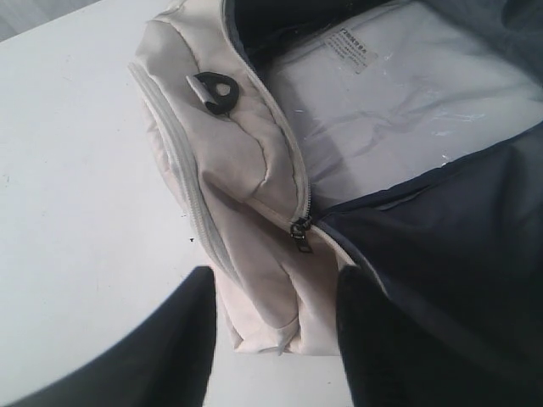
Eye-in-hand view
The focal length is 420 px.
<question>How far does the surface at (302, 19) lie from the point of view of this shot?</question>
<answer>43.6 centimetres.</answer>
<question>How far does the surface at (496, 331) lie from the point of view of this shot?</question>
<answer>29.2 centimetres.</answer>
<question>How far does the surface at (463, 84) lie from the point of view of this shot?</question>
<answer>39.7 centimetres.</answer>
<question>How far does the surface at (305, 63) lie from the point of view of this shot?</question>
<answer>43.4 centimetres.</answer>
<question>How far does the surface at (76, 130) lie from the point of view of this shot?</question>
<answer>57.2 centimetres.</answer>
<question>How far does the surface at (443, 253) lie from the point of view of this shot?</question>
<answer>29.3 centimetres.</answer>
